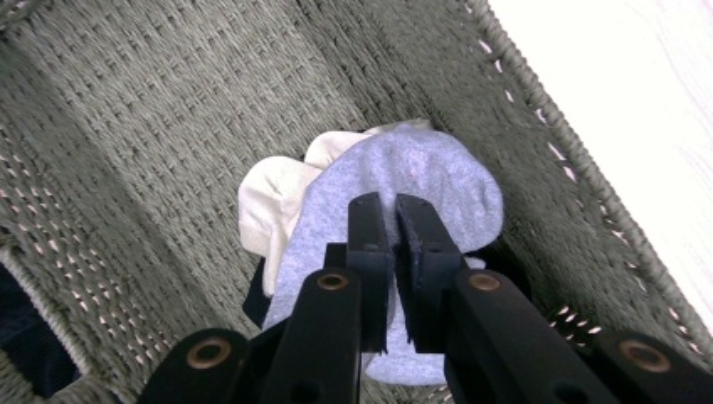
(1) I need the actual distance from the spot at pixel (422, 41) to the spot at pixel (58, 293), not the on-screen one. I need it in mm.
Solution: Approx. 252 mm
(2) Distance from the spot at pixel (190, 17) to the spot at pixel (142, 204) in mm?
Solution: Approx. 135 mm
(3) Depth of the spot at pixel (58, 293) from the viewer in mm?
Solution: Approx. 211 mm
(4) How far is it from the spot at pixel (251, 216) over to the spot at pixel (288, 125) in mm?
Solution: Approx. 68 mm
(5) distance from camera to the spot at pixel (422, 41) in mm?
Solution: Approx. 195 mm
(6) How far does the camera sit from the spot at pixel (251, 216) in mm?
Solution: Approx. 240 mm
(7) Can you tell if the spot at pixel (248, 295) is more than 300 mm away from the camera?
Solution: No
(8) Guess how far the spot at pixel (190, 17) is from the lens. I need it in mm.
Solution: Approx. 250 mm
